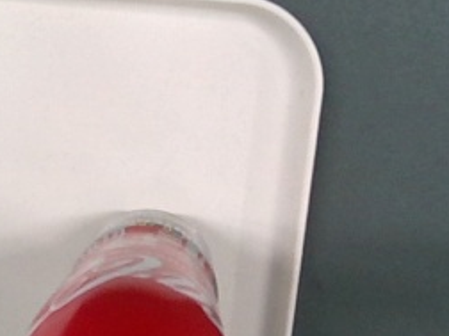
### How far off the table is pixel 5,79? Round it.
It's 0 centimeters up.

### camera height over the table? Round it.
It's 29 centimeters up.

